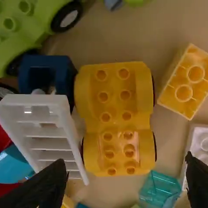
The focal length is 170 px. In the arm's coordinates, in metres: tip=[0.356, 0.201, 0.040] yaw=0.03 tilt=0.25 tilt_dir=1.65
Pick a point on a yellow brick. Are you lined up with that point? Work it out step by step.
Yellow brick: at (191, 82)
Where the gripper would land: (127, 138)
Error right in the picture ≈ 0.047 m
Error up in the picture ≈ 0.045 m
Picture right, in the arm's axes = (cos(yaw), sin(yaw)) = (cos(0.03), sin(0.03)) = (1.000, 0.030)
Picture up, in the arm's axes = (-sin(yaw), cos(yaw)) = (-0.030, 1.000)
Move = error right · picture right + error up · picture up = 0.047 · (1.000, 0.030) + 0.045 · (-0.030, 1.000) = (0.046, 0.046) m
Target = tip + move = (0.356, 0.201) + (0.046, 0.046) = (0.402, 0.247) m
Length of the move = √(0.046² + 0.046²) = 0.065 m
Lined up (within 0.02 m)? 0.065 ≥ 0.02, so no
